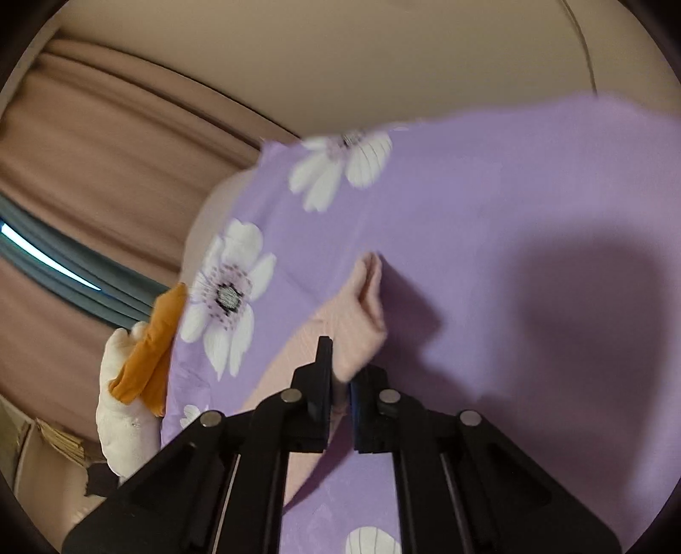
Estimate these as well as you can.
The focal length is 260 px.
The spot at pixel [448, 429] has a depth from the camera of 2.6 inches.
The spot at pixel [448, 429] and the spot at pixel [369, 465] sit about 2.7 inches from each other.
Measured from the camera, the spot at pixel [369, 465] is 4.3 inches away.
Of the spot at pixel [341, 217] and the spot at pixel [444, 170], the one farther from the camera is the spot at pixel [341, 217].
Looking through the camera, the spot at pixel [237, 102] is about 36.8 inches away.
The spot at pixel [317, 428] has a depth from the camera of 2.8 inches.
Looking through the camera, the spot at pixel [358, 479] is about 4.4 inches away.
